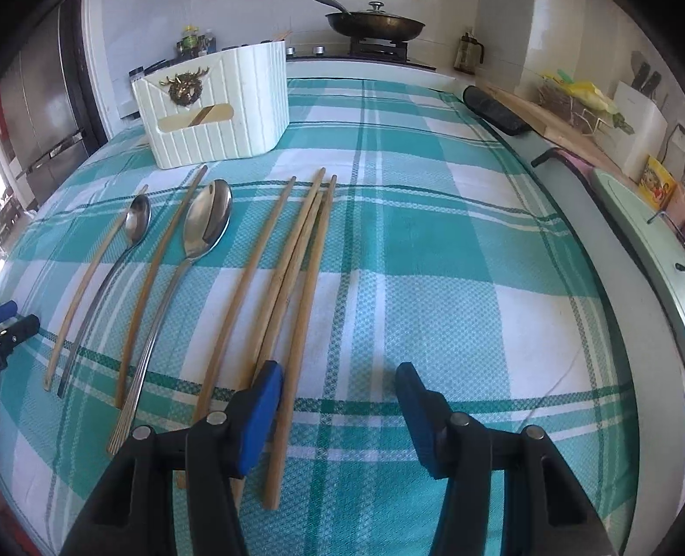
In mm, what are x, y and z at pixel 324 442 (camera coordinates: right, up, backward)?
(-8, -71, -100)

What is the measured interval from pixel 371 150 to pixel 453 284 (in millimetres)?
180

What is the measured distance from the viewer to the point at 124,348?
11.6 centimetres

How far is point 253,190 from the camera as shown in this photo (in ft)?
0.686

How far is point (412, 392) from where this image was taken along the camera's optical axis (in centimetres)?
9.1

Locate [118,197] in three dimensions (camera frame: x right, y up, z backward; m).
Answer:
(-0.263, 0.102, -0.222)

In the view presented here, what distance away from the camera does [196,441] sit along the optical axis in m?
0.058

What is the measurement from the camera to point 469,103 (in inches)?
15.73

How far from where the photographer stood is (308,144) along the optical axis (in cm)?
26.9

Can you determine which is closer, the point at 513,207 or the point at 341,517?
the point at 341,517

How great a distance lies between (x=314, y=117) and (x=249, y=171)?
0.166 metres

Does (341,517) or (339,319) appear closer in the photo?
(341,517)

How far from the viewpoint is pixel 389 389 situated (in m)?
0.116

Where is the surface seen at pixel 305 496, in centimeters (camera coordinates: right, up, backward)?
(-1.5, -9.1, -8.3)

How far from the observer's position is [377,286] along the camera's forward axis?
0.152 m

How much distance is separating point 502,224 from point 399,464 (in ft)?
0.647

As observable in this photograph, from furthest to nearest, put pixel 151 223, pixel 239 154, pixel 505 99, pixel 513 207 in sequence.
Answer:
pixel 505 99
pixel 239 154
pixel 513 207
pixel 151 223

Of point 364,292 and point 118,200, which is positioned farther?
point 118,200

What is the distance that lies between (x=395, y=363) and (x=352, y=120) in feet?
1.091

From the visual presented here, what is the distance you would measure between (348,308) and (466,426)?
88mm

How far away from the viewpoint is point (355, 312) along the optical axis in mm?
141

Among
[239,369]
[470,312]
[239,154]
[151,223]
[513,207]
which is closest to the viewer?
[239,369]

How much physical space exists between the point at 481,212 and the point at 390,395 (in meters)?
0.173
